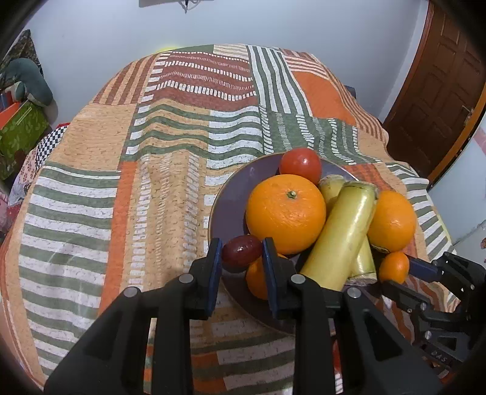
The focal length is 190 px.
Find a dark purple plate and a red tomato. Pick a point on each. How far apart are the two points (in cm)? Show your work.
Dark purple plate: pixel (231, 194), depth ≈ 17.3 cm
Red tomato: pixel (301, 164), depth ≈ 16.7 cm
Offset in the image plane ≈ 7.1 cm
Depth offset = 17.3 - 16.7 = 0.6 cm
Straight-line distance = √(offset in the image plane² + depth offset²) = √(7.1² + 0.6²) = 7.1 cm
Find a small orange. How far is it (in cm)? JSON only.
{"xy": [393, 266], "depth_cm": 11.3}
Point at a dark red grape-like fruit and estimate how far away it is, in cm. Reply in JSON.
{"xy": [241, 251], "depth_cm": 12.7}
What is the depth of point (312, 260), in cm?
12.1
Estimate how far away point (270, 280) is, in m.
0.084
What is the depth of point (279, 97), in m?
0.306
